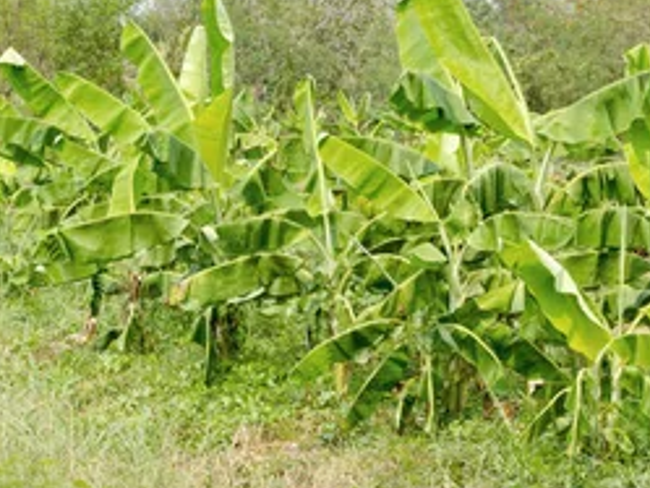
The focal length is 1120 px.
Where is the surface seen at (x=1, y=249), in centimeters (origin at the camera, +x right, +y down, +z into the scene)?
(-238, 4, 823)

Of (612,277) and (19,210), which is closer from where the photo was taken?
(612,277)

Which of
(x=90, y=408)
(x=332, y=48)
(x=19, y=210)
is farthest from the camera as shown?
(x=332, y=48)

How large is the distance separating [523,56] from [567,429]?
24217mm

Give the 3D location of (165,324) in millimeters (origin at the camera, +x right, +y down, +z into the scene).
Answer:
(-860, 436, 6042)

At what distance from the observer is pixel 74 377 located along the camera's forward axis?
513 centimetres

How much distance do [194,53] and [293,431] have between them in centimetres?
211

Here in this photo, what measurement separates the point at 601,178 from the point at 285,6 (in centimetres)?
2683

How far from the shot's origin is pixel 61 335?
597 centimetres

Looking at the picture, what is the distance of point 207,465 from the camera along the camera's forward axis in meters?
4.10

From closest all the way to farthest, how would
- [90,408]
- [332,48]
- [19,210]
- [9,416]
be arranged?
[9,416] < [90,408] < [19,210] < [332,48]

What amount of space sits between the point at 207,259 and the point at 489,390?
1640 millimetres

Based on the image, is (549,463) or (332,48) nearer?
(549,463)

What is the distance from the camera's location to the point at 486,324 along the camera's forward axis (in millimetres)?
4259

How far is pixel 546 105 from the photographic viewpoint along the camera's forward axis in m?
26.2

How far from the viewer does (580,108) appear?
4.13m

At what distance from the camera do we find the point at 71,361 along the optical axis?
214 inches

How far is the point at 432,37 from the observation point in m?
4.03

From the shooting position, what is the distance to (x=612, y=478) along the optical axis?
3772 mm

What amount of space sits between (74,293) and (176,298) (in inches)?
96.0

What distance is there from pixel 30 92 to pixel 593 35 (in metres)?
23.7

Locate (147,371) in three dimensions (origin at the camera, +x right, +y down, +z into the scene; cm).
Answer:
(-83, 60, 527)

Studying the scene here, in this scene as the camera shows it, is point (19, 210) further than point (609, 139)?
Yes
